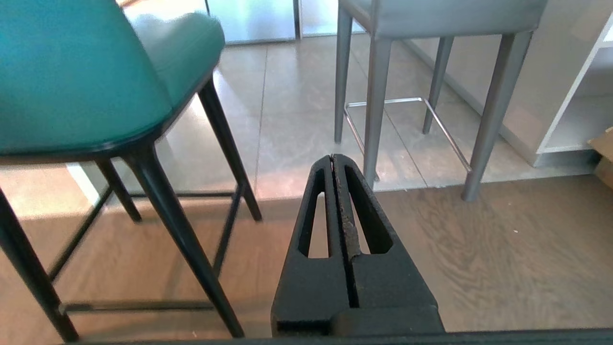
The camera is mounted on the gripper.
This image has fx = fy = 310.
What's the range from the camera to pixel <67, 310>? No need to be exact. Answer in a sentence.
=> From the viewpoint of this photo, pixel <67, 310> is 652 mm away.
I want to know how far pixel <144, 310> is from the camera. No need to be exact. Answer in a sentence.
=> The estimated depth of pixel <144, 310> from the camera is 669 mm.
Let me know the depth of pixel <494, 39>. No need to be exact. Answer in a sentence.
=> Pixel <494, 39> lies at roughly 1209 mm from the camera.
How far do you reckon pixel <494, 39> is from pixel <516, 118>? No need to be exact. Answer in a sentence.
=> The actual distance between pixel <494, 39> and pixel <516, 118> is close to 344 mm.
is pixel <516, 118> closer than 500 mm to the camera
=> no
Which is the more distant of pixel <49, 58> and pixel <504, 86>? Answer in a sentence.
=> Comparing pixel <504, 86> and pixel <49, 58>, the more distant object is pixel <504, 86>.
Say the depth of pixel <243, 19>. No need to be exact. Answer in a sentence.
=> The camera is separated from pixel <243, 19> by 2255 mm.
